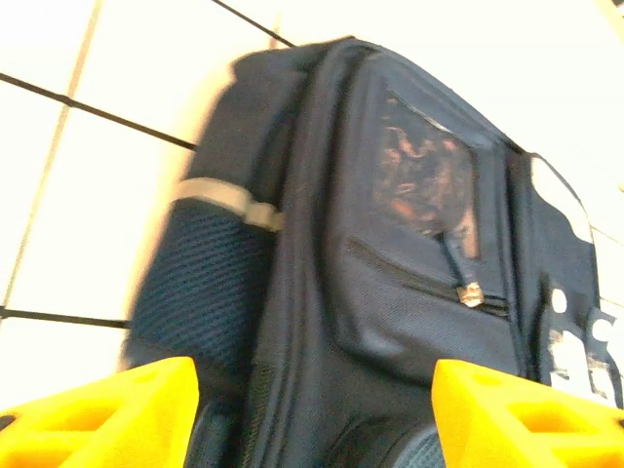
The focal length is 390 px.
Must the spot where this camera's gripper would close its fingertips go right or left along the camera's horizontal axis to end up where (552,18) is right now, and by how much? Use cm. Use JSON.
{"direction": "right", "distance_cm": 23.5}

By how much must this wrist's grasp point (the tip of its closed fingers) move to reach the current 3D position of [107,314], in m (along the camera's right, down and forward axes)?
(-0.097, 0.003, 0.087)

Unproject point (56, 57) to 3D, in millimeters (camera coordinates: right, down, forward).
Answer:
(-122, -86, 184)

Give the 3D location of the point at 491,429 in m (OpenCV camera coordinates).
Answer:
(0.031, 0.033, 0.065)

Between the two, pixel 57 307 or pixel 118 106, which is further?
pixel 118 106

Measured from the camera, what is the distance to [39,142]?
6.89 inches

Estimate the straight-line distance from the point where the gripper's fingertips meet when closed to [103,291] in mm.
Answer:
132

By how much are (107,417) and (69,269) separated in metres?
0.126

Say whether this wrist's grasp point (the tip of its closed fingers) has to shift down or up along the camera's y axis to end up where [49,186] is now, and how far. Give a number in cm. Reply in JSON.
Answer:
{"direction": "up", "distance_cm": 5.7}

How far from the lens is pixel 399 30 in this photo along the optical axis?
0.344 m

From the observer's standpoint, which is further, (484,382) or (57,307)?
(57,307)

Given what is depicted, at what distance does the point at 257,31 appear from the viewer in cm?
25.5

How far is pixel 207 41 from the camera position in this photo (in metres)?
0.232

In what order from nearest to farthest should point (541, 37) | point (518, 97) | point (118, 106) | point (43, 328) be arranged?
1. point (43, 328)
2. point (118, 106)
3. point (541, 37)
4. point (518, 97)

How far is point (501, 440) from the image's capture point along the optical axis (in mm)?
61

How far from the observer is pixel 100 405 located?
7.1cm

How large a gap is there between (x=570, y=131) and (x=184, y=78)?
1.736 feet

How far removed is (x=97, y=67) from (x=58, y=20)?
0.085ft

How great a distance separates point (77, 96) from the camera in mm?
187

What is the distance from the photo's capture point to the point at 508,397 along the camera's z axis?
0.071m

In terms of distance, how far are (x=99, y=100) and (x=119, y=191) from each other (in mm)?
47

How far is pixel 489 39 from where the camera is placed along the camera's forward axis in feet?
1.309

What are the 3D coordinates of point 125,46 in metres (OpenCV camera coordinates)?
(-0.098, -0.101, 0.203)

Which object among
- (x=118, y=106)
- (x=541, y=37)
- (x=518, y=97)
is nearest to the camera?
(x=118, y=106)

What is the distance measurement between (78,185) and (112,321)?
0.217ft

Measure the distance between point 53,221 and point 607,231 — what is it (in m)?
0.683
